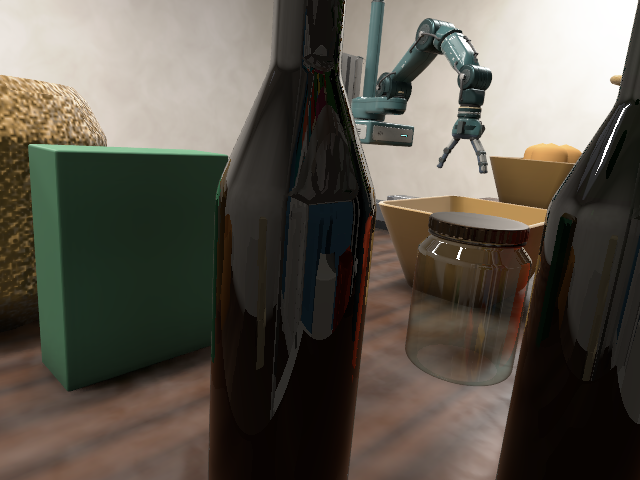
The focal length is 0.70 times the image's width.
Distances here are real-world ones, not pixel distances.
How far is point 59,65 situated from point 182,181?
4.607 meters

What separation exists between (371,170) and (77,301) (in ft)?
17.178

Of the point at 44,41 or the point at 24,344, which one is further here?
the point at 44,41

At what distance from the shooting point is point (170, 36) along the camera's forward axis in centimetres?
478.6

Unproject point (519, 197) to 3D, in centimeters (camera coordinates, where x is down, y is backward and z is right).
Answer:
(-14.7, -156.9, 68.9)

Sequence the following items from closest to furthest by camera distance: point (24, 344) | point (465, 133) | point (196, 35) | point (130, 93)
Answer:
point (24, 344)
point (465, 133)
point (130, 93)
point (196, 35)

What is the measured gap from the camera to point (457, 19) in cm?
451.7

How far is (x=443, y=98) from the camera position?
4.710 m

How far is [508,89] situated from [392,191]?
1.609 metres

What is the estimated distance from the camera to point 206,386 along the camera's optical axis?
36.5cm

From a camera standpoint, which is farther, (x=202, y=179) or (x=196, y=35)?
(x=196, y=35)

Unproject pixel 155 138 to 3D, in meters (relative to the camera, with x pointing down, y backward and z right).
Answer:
(-1.094, -4.899, -1.773)

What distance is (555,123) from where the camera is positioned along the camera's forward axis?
4.022 metres

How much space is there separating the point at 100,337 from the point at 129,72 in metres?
4.880

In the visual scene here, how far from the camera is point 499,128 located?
435.7 cm

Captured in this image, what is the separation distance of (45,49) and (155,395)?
15.313 feet

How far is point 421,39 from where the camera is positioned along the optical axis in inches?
51.71

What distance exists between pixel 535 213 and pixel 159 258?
1.869ft

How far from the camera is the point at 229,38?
5300 millimetres

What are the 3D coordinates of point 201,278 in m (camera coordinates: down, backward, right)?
(0.035, -0.408, -0.106)

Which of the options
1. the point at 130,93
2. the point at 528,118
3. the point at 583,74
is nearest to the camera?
the point at 583,74

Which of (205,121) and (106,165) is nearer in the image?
(106,165)

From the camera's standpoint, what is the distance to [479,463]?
11.84 inches
